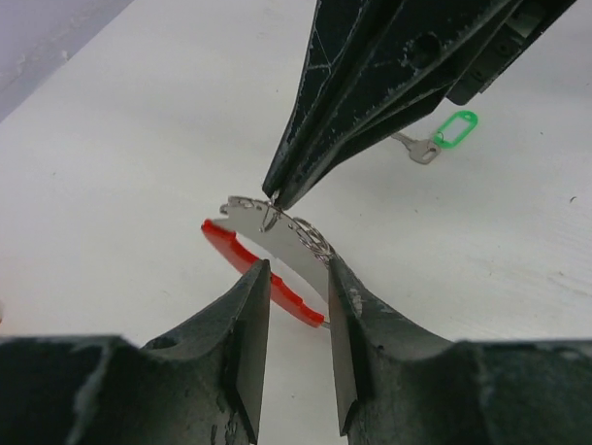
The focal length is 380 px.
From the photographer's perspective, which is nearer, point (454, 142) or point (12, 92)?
point (454, 142)

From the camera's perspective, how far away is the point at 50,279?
0.346 metres

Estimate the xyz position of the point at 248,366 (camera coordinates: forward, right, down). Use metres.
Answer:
(0.087, -0.011, 0.033)

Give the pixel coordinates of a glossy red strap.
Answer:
(229, 243)

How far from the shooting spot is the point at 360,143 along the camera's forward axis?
150 mm

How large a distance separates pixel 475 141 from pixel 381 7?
0.854 feet

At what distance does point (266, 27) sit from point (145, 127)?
19.7 cm

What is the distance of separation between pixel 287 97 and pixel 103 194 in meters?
0.214

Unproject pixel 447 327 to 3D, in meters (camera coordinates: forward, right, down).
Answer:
(0.251, 0.102, 0.071)

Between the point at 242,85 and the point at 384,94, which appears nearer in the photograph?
the point at 384,94

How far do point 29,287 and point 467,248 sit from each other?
1.238ft

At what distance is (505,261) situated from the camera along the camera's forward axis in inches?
10.40

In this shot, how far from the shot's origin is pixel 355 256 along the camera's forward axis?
0.291 m

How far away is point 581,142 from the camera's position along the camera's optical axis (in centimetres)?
29.6

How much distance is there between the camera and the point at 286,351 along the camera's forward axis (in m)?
0.267

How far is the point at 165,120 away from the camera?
42.2 cm

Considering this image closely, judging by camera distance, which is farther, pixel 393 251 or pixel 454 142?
pixel 454 142

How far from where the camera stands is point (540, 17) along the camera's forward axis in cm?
10.5
